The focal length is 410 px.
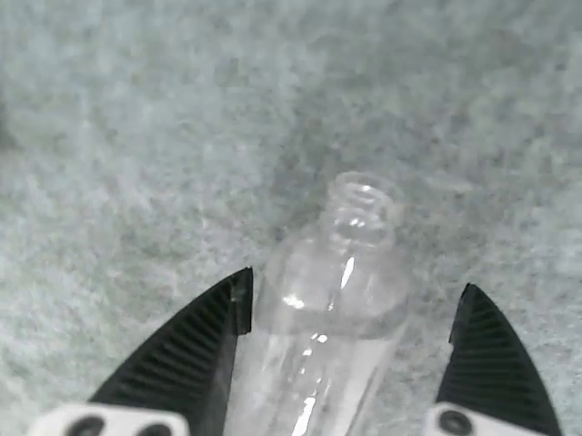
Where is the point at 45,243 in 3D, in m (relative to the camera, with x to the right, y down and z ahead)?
(-0.087, 0.009, 0.142)

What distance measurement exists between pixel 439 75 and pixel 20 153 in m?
0.12

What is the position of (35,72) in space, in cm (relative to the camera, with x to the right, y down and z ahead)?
(-7.3, -4.1, 11.4)

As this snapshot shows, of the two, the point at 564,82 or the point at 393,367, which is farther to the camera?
the point at 393,367

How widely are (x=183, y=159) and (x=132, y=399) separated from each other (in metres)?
0.07

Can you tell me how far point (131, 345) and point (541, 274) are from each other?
0.15 metres

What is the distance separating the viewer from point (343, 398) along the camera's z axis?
0.15m

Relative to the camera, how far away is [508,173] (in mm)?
119

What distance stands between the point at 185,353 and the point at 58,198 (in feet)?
0.24

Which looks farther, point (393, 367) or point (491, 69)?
point (393, 367)

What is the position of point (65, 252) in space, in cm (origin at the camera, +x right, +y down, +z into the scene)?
(-8.1, 1.2, 14.3)

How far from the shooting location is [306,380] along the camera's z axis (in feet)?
0.48

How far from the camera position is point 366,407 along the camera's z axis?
16.9 centimetres

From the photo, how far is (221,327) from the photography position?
106 mm

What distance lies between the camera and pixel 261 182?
125 mm

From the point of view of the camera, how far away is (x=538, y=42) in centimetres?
10.3

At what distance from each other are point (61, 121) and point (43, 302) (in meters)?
0.07

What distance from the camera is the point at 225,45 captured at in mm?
107

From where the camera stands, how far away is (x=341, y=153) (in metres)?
0.12

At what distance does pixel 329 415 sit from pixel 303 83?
0.12m
